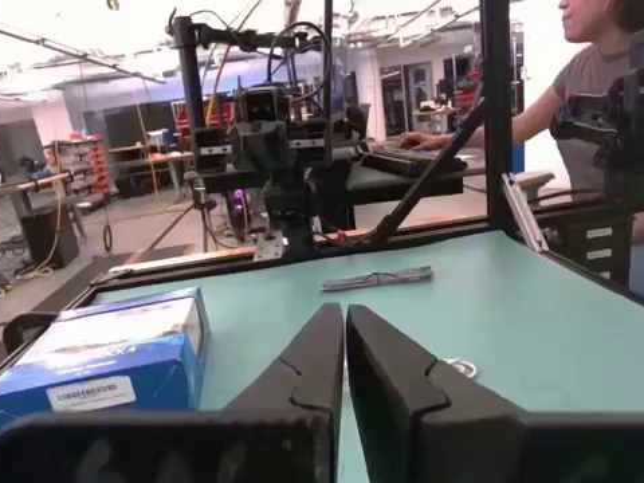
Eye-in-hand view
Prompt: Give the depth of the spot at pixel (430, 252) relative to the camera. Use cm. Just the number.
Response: 78.0

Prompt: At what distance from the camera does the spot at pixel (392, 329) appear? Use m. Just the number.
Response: 0.088

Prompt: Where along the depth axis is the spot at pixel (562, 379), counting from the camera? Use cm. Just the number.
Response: 41.2

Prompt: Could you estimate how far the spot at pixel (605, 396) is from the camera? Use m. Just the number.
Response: 0.382

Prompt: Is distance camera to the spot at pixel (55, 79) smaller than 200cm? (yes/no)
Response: No.

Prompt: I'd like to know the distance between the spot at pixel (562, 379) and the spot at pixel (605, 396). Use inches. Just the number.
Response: 1.5

